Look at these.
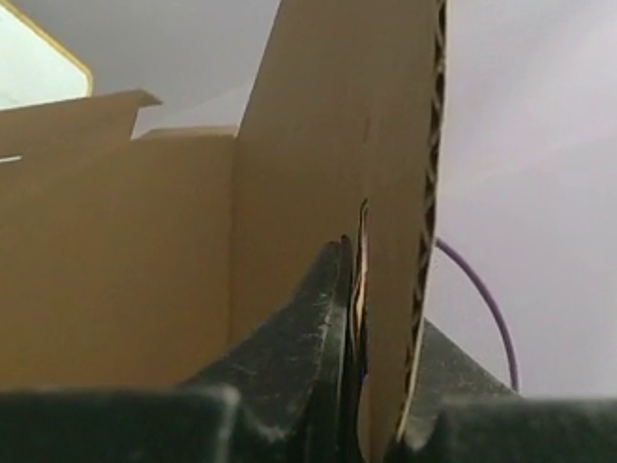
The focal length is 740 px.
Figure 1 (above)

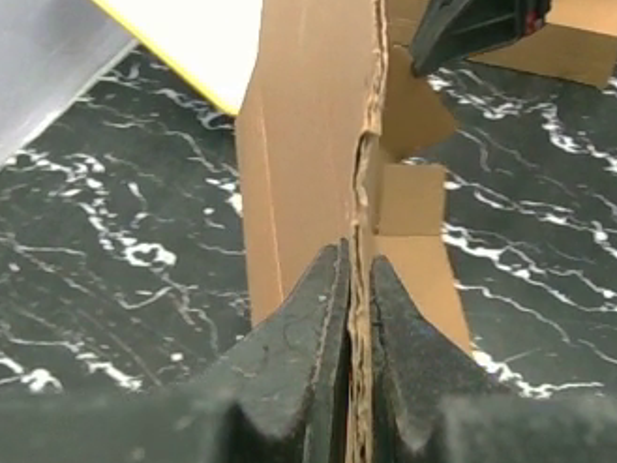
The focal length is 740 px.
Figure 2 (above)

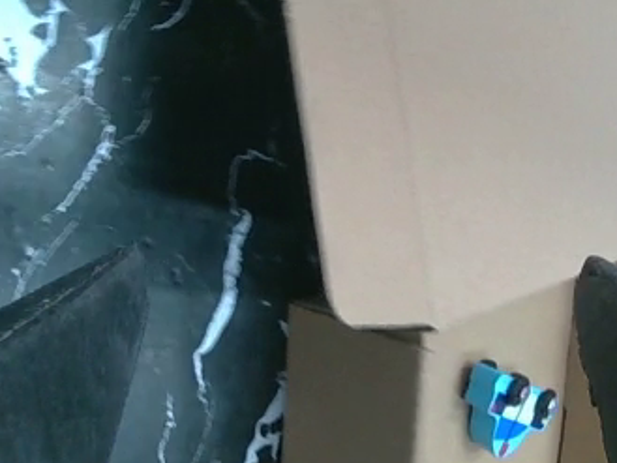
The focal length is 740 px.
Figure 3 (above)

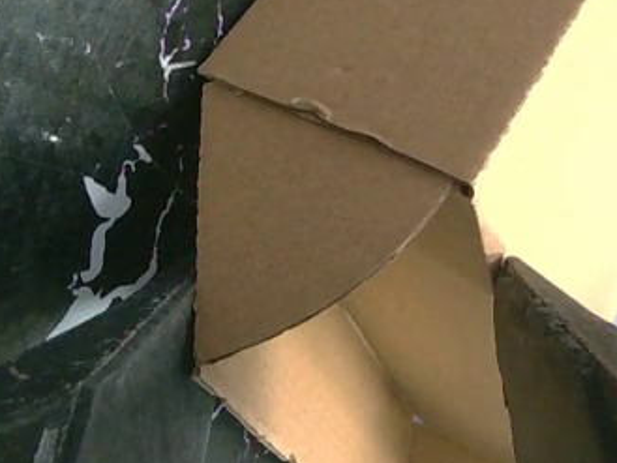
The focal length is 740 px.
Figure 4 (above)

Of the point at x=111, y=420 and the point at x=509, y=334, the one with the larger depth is the point at x=509, y=334.
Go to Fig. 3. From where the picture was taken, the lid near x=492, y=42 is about 11 inches away.
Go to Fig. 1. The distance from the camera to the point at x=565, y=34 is 33 inches.
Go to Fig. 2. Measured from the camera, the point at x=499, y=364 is 22 inches away.
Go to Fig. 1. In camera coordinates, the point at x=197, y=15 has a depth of 32 inches.
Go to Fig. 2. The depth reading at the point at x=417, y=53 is 20 inches.
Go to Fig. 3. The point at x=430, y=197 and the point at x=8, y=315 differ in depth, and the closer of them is the point at x=8, y=315.
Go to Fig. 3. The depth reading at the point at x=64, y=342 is 4 inches.
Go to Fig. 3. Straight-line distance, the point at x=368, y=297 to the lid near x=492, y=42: 5 inches.
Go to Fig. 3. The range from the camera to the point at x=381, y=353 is 9 inches.
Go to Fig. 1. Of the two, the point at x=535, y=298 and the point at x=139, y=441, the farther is the point at x=535, y=298.
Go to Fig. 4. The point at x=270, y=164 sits 5 inches from the camera.
